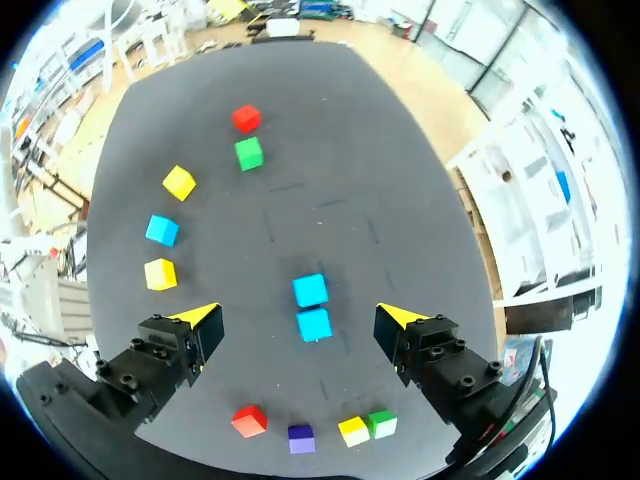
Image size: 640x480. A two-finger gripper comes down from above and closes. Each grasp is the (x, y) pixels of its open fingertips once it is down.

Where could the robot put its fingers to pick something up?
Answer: [[159, 251], [172, 301]]

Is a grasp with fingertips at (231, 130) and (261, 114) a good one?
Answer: Yes

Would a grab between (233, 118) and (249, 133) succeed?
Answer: Yes

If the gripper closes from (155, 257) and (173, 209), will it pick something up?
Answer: Yes

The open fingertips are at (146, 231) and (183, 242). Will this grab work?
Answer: Yes

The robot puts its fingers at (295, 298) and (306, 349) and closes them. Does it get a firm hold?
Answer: No

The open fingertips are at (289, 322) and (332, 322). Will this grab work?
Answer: Yes

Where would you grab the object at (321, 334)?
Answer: [[288, 327], [334, 316]]

